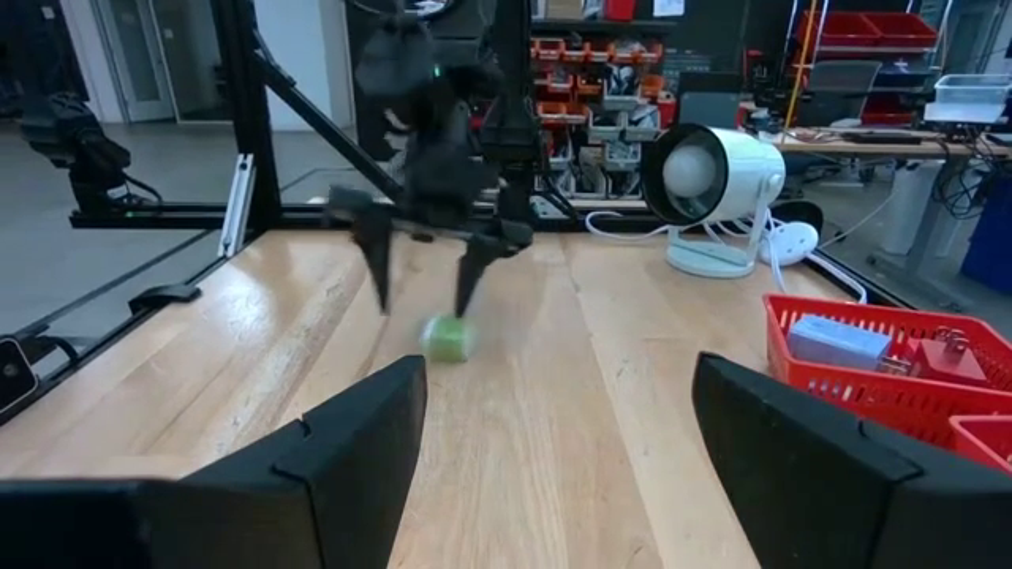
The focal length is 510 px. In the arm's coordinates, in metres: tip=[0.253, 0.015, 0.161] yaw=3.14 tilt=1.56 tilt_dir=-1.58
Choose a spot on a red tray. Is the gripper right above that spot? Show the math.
Red tray: pixel (911, 403)
Going straight down, the gripper lands: below the image
Gap right in the image ≈ 0.234 m
Gap up in the image ≈ 0.164 m
Image right, in the arm's axes = (cos(yaw), sin(yaw)) = (cos(3.14), sin(3.14)) = (-1.000, 0.002)
Image up, in the arm's axes = (-sin(yaw), cos(yaw)) = (-0.002, -1.000)
Move = gap right × image right + gap up × image up = 0.234 × (-1.000, 0.002) + 0.164 × (-0.002, -1.000) = (-0.234, -0.164) m
Target = tip + move = (0.253, 0.015) + (-0.234, -0.164) = (0.019, -0.149) m
Length of the move = √((-0.234)² + (-0.164)²) = 0.286 m
Lined up (within 0.02 m)? 0.286 ≥ 0.02, so no
